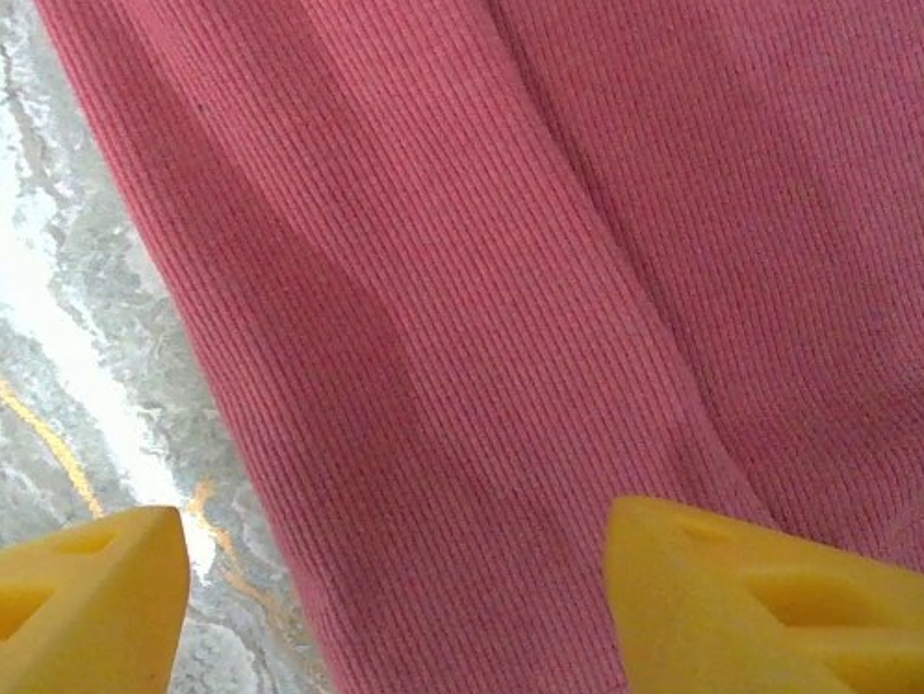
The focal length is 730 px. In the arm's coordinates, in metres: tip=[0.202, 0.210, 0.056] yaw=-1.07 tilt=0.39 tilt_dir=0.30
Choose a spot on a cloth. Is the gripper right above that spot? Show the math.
Cloth: pixel (535, 188)
Going straight down, the gripper lands at: (379, 455)
Offset right in the image ≈ 0.027 m
Offset up in the image ≈ 0.046 m
Image right, in the arm's axes = (cos(yaw), sin(yaw)) = (cos(-1.07), sin(-1.07)) = (0.480, -0.877)
Image up, in the arm's axes = (-sin(yaw), cos(yaw)) = (0.877, 0.480)
Move = offset right × image right + offset up × image up = 0.027 × (0.480, -0.877) + 0.046 × (0.877, 0.480) = (0.053, -0.002) m
New position = tip + move = (0.202, 0.210) + (0.053, -0.002) = (0.255, 0.208) m
Distance to move = √(0.053² + (-0.002)²) = 0.053 m
Lined up (within 0.02 m)? 0.053 ≥ 0.02, so no
